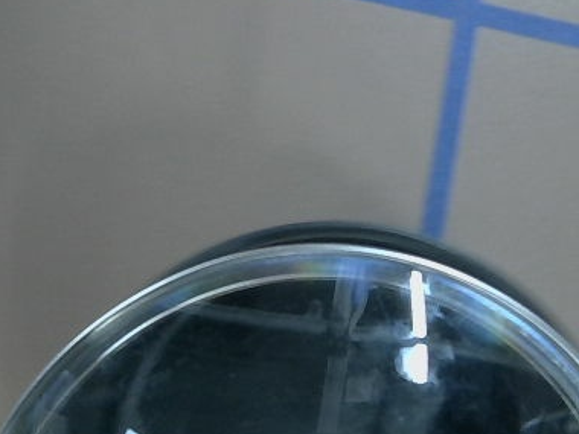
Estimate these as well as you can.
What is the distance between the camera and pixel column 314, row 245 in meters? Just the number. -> 0.202
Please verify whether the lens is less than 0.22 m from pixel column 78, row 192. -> no
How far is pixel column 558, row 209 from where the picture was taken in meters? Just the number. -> 0.305
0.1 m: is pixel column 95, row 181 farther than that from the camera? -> yes
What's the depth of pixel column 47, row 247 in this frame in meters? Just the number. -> 0.285
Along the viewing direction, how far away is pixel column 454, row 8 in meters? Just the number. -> 0.309
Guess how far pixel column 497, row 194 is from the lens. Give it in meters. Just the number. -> 0.303
